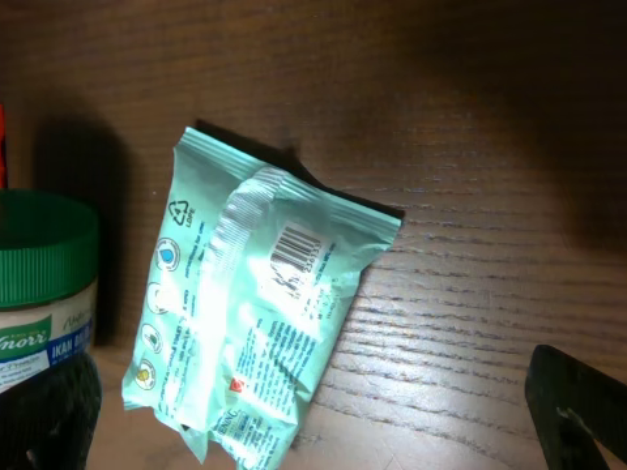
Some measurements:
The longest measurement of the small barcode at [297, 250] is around 21 millimetres.
